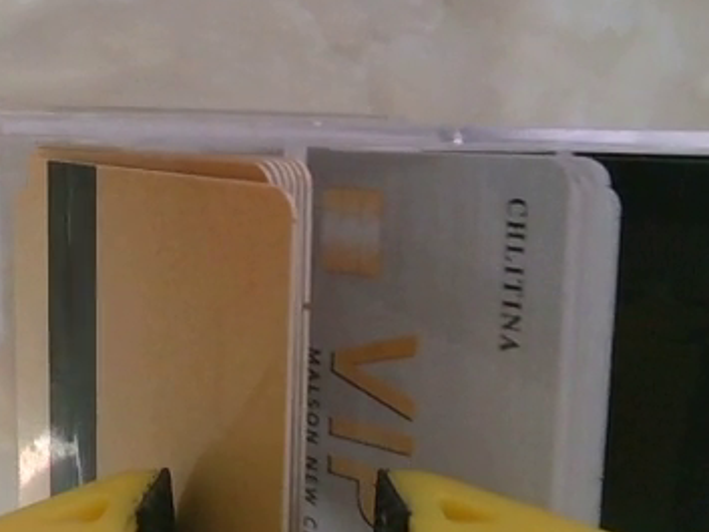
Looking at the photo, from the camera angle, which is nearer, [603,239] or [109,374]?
[603,239]

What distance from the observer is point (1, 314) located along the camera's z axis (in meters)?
0.123

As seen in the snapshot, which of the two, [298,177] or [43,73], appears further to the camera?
[43,73]

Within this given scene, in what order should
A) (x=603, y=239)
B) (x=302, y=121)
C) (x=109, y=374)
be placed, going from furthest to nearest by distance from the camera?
(x=302, y=121), (x=109, y=374), (x=603, y=239)

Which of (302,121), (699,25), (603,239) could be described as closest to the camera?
(603,239)

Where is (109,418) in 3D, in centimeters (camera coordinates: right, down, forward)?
(-3.2, 2.0, 10.3)

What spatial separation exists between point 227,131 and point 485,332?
69 millimetres

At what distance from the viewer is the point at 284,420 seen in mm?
85

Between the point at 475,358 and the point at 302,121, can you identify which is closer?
the point at 475,358

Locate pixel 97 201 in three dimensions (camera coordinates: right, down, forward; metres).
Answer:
(-0.033, -0.008, 0.099)

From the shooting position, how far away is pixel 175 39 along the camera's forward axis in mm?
129

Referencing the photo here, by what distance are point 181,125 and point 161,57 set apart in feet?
0.039

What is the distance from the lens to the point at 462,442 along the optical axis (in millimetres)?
89

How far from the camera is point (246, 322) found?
8.6cm

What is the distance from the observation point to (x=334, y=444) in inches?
3.89

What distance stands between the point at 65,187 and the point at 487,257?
0.058 meters

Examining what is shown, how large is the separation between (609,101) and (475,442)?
4.41 inches

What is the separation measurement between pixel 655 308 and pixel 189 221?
0.050 metres

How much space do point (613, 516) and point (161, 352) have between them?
53 millimetres

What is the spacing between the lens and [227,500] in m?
0.092

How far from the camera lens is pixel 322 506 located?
0.101 metres

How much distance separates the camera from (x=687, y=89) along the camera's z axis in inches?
7.35

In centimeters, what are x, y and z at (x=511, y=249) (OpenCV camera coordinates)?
(1.6, -0.2, 8.3)
